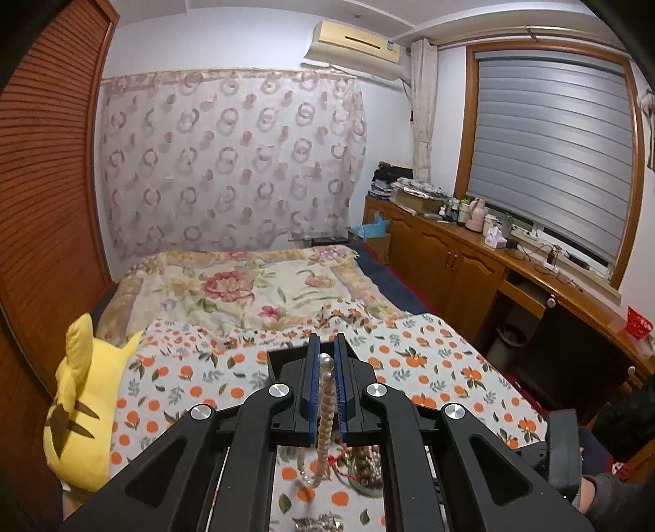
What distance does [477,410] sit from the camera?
0.332m

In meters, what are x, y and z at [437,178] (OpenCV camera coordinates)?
(0.986, -0.900, 1.985)

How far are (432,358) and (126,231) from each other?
7.390 feet

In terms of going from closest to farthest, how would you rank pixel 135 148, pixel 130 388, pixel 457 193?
pixel 130 388 → pixel 135 148 → pixel 457 193

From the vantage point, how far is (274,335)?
0.835 m

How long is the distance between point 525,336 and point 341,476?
1.730 metres

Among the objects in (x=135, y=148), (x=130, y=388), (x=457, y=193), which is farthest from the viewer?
(x=457, y=193)

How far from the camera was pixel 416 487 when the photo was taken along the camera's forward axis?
1.59 inches

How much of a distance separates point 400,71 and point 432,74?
31.1 centimetres

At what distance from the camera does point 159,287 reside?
3.164ft

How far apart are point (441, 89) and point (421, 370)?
244.7 cm

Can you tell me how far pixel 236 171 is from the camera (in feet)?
5.886

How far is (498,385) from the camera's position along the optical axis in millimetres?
379

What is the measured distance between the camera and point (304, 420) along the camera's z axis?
0.068 m

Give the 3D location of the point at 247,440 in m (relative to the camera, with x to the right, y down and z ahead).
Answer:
(-0.022, 0.044, 0.056)

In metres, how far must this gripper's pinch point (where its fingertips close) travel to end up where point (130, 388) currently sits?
0.384

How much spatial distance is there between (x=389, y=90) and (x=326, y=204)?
134.2 cm

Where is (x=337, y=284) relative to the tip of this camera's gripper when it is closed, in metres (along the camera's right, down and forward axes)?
(0.053, -0.006, 1.103)

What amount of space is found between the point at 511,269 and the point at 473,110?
1.393 meters

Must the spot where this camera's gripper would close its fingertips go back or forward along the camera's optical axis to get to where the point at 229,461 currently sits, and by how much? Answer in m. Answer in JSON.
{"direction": "back", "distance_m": 0.083}

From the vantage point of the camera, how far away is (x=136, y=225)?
160.5 centimetres

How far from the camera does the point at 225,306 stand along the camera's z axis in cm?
97.2

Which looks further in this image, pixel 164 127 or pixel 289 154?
pixel 289 154

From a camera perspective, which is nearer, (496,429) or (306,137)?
(496,429)

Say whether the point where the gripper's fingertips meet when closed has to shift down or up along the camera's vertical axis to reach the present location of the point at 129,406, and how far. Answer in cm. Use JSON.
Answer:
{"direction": "down", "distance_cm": 16.2}

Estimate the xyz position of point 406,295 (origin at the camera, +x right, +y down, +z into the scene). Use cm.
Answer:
(38.8, 8.2, 118.7)

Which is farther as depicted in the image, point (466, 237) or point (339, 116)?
point (339, 116)
